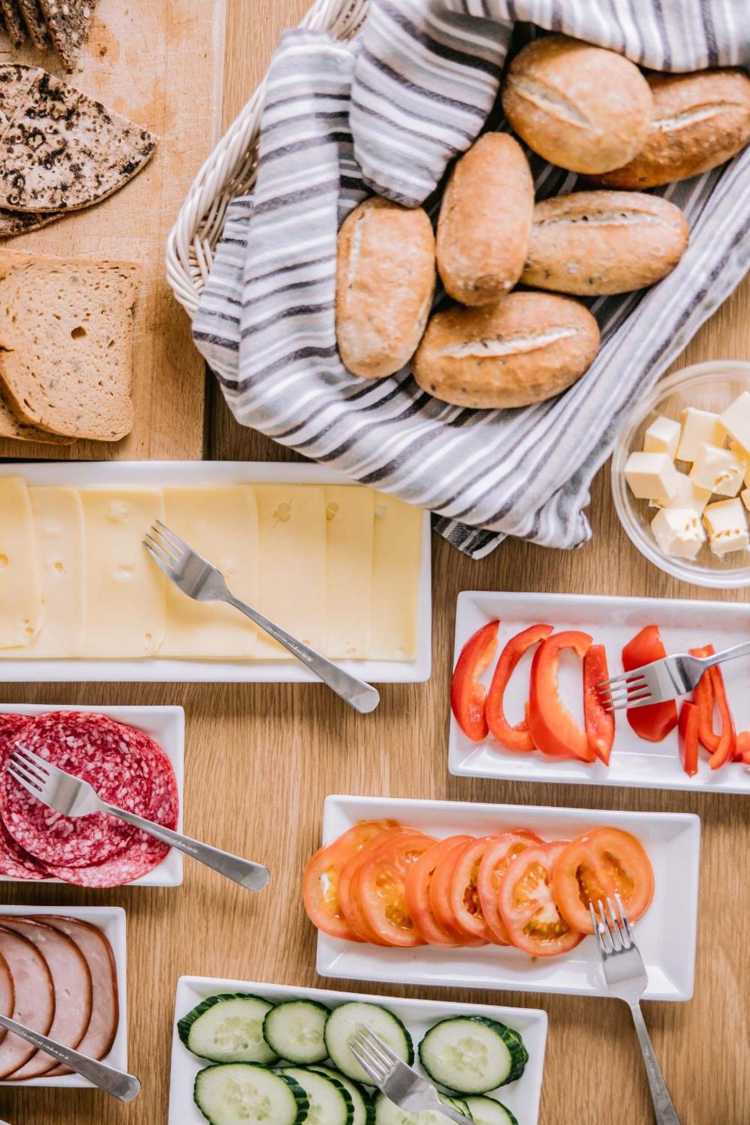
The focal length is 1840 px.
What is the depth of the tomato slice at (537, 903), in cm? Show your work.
Opposite edges: (528, 848), (547, 957)
True size ~ 6.8 cm
Size in pixels = sqrt((547 - 528)**2 + (957 - 848)**2) = 111 px
Distance = focal length * true size / size in pixels = 1840 * 6.8 / 111 = 112.7 cm
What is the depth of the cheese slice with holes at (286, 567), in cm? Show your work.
Opposite edges: (298, 484), (299, 640)
True size ~ 9.7 cm
Size in pixels = sqrt((299 - 298)**2 + (640 - 484)**2) = 156 px
Distance = focal length * true size / size in pixels = 1840 * 9.7 / 156 = 114.4 cm
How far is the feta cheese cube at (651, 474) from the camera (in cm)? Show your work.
Opposite edges: (624, 475), (678, 475)
True size ~ 3.2 cm
Size in pixels = 678 - 624 = 54 px
Distance = focal length * true size / size in pixels = 1840 * 3.2 / 54 = 109.0 cm
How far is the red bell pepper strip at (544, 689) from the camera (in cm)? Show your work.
Opposite edges: (559, 632), (563, 759)
True size ~ 7.9 cm
Size in pixels = sqrt((563 - 559)**2 + (759 - 632)**2) = 127 px
Distance = focal length * true size / size in pixels = 1840 * 7.9 / 127 = 114.5 cm
